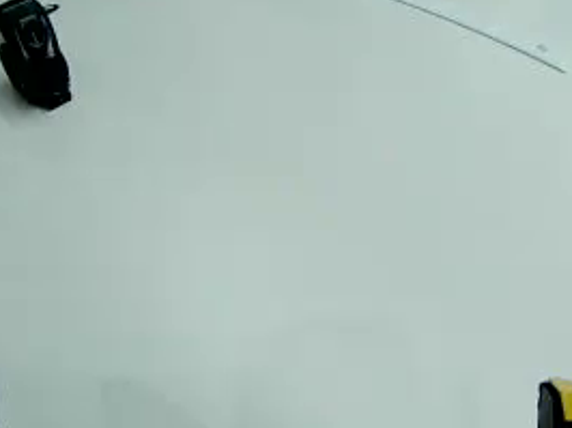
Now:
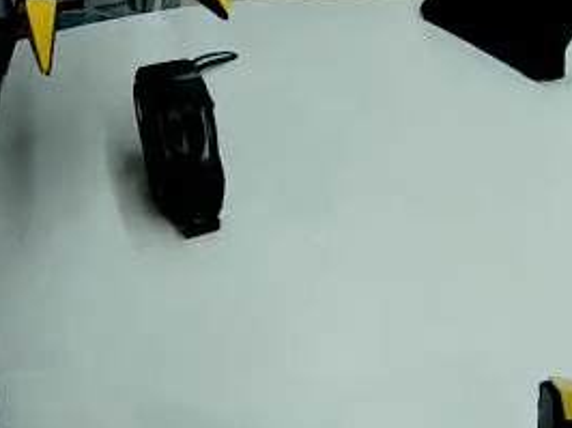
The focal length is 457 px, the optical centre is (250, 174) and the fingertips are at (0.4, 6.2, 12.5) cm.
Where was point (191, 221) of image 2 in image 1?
[51, 99]
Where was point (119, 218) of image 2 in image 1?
out of view
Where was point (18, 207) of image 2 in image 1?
out of view
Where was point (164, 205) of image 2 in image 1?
[28, 94]
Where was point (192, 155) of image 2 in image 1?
[42, 50]
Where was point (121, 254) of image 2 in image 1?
[0, 140]
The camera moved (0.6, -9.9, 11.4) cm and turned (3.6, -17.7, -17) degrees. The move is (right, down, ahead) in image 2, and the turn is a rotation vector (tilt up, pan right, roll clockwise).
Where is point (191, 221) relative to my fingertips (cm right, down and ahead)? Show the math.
In image 1: (51, 99)
Lens distortion: too large to triangulate
Depth ≈ 28.1 cm
Right of the camera = (x - centre x) × depth / focal length = (191 - 250) × 28.1 / 457 = -3.6 cm
Down from the camera = (y - centre y) × depth / focal length = (221 - 174) × 28.1 / 457 = 2.9 cm
From the fingertips = (right, down, depth) - fingertips = (-3.6, 2.9, 28.1) - (0.4, 6.2, 12.5) = (-4.0, -3.3, 15.6) cm
Between the fingers? no
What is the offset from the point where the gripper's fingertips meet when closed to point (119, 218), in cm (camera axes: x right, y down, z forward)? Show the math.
In image 1: out of view, so can't triangulate
Depth ≈ 29.9 cm
Right of the camera ≈ -8.8 cm
Down from the camera ≈ 3.0 cm
From the fingertips = (right, down, depth) - fingertips = (-8.8, 3.0, 29.9) - (0.4, 6.2, 12.5) = (-9.2, -3.2, 17.4) cm
Between the fingers? no
